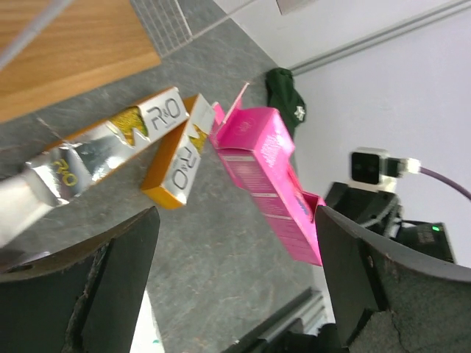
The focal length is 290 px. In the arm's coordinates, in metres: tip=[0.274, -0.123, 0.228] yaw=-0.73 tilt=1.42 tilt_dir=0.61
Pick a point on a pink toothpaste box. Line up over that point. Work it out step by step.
Pink toothpaste box: pixel (252, 143)
Going straight down, the gripper lands at: (38, 252)
Offset right in the image ≈ 0.010 m
Offset up in the image ≈ 0.046 m
Image right, in the arm's axes = (cos(yaw), sin(yaw)) = (cos(-0.73), sin(-0.73)) = (0.745, -0.667)
Image up, in the arm's axes = (-sin(yaw), cos(yaw)) = (0.667, 0.745)
Move = offset right * image right + offset up * image up = 0.010 * (0.745, -0.667) + 0.046 * (0.667, 0.745) = (0.038, 0.028) m
Goal = tip + move = (0.274, -0.123) + (0.038, 0.028) = (0.312, -0.095) m
Length of the move = sqrt(0.038^2 + 0.028^2) = 0.047 m
Lined up to begin with (within 0.02 m)? 0.047 >= 0.02, so no
